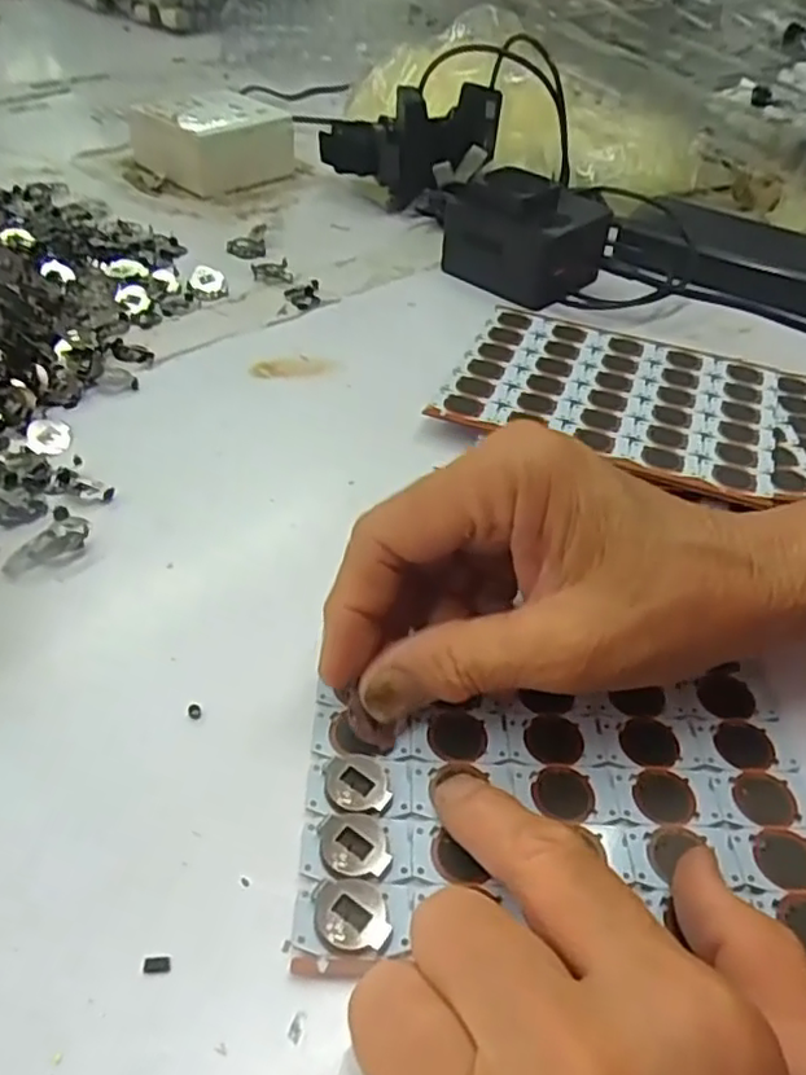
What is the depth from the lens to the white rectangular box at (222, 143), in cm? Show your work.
Edges: (133, 156), (294, 127)
Real size across the line of sight: about 12.0 cm
Size in the image = sqrt((294 - 133)^2 + (156 - 127)^2) = 164 px
Focal length: about 760 px
Depth = focal length * real size / size in the image = 760 * 12.0 / 164 = 55.6 cm
